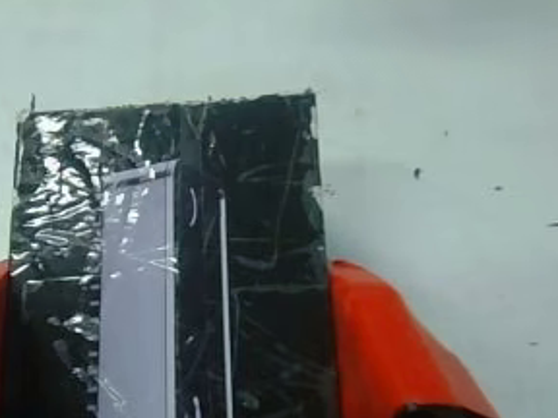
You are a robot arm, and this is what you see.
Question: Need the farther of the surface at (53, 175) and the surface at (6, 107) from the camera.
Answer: surface at (6, 107)

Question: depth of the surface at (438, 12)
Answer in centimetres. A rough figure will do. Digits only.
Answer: 16

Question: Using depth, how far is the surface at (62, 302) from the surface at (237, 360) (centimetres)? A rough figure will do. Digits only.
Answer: 3

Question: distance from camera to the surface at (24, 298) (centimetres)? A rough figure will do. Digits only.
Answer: 10

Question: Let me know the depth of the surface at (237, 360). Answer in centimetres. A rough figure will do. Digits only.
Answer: 9

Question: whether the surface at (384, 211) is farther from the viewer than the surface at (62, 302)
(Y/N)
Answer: Y

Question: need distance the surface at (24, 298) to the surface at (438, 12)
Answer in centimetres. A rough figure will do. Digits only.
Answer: 12

